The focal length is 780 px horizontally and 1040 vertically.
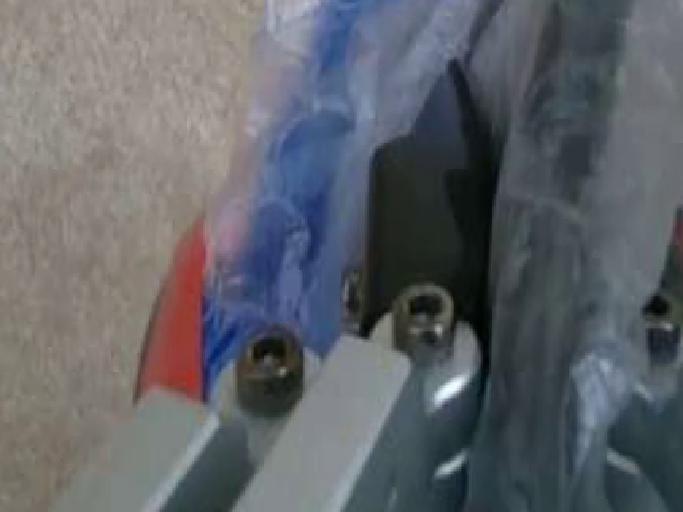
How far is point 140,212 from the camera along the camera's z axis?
55.8cm

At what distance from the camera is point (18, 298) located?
1.697 feet

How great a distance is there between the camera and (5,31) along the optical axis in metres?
0.542

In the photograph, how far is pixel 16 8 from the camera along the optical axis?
54.9cm

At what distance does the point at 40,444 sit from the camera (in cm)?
50.5

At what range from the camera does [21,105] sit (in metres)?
0.538
